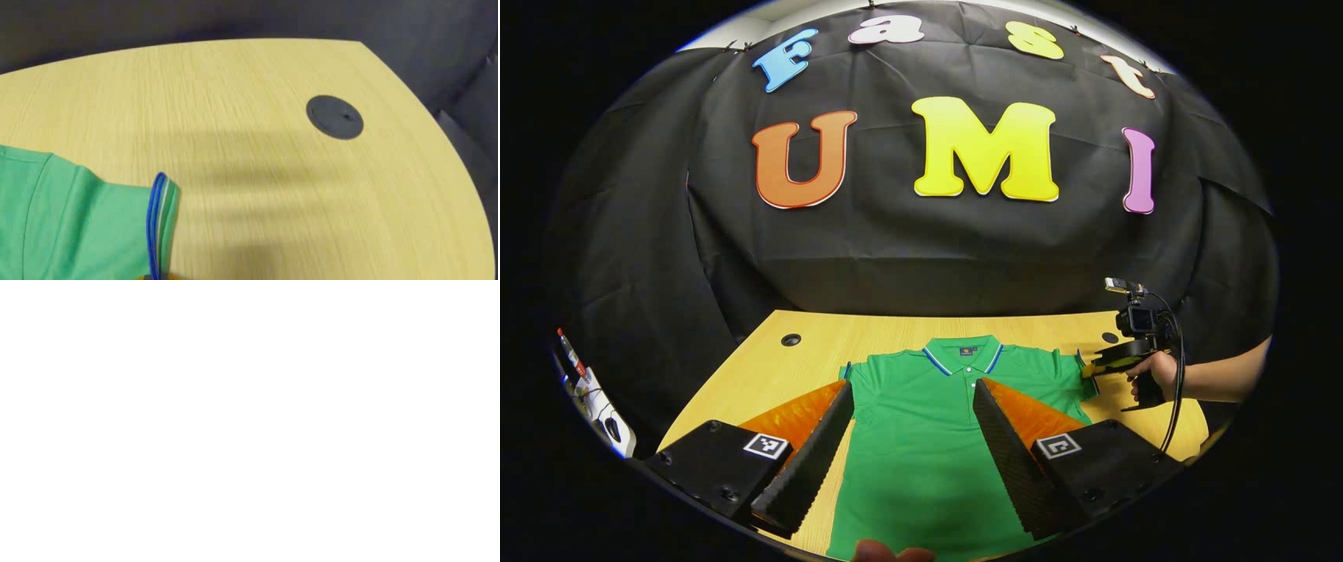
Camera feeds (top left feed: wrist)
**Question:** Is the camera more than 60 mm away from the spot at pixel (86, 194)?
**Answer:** Yes

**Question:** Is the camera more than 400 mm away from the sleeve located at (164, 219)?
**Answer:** No

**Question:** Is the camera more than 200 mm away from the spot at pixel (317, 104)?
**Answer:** Yes

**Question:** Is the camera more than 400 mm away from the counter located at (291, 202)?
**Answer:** No

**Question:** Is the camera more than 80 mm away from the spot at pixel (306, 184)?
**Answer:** Yes

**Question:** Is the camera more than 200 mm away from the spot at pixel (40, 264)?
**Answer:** No

